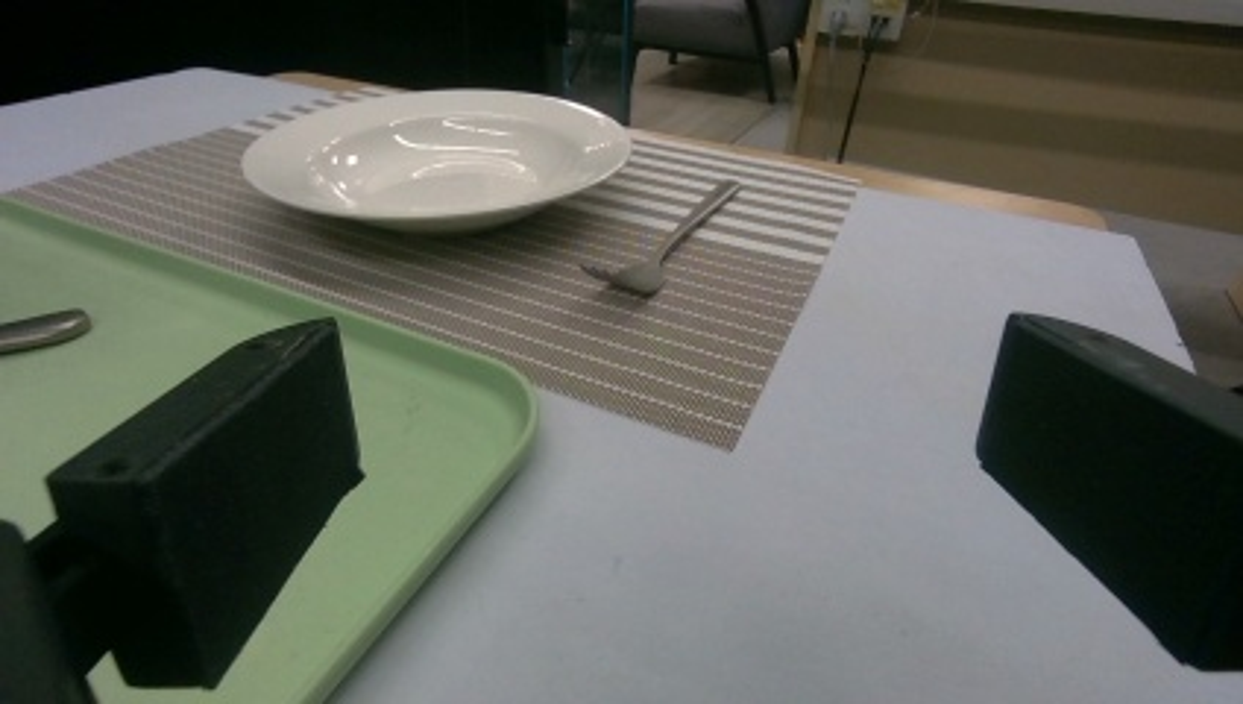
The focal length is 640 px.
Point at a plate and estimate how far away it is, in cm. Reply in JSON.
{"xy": [432, 162], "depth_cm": 41.3}
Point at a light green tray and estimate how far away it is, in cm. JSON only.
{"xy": [441, 400], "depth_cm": 23.3}
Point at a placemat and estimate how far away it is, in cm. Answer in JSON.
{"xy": [666, 359], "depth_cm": 26.3}
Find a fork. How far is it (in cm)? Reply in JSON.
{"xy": [640, 277], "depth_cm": 31.0}
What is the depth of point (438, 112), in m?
0.434
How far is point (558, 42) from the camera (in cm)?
159.4
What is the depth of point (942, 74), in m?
1.347
